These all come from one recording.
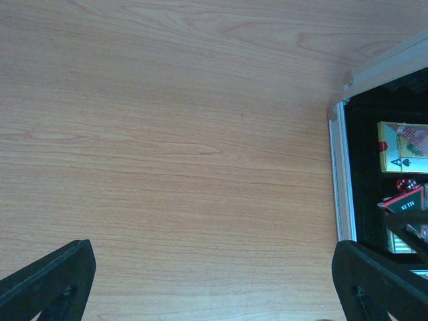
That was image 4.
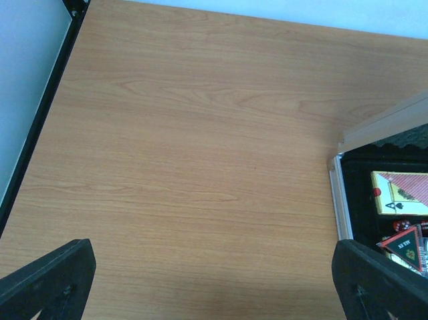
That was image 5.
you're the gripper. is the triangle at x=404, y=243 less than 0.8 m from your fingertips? Yep.
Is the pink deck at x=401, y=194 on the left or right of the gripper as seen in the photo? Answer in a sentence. To grasp the pink deck at x=401, y=194, the jaws have to slide right.
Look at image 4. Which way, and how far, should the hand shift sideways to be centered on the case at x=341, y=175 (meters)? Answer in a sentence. The side offset from the fingertips to the case at x=341, y=175 works out to 0.156 m to the right.
